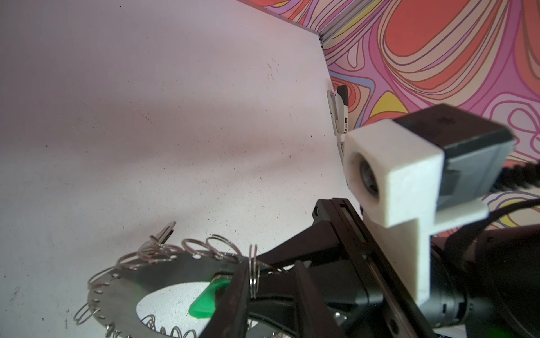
how far is the green tag away from the gripper tips
(in inches) Format: JSON
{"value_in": 2.2}
